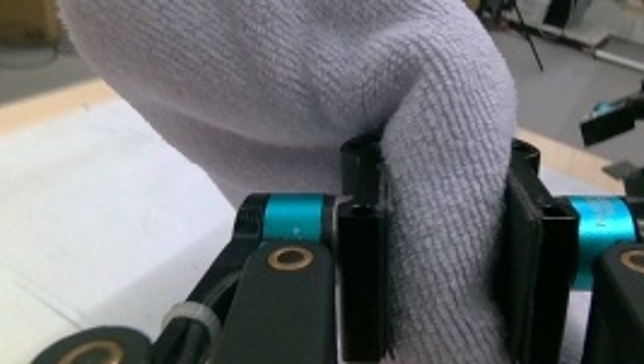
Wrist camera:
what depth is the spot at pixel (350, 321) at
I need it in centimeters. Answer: About 8.2cm.
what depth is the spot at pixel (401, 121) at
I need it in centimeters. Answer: About 8.8cm.
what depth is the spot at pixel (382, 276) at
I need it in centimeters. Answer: About 7.9cm.
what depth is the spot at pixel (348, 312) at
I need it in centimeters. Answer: About 8.2cm.
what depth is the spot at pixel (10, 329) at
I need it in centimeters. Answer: About 25.2cm.
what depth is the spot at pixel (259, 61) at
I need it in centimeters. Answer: About 9.4cm.
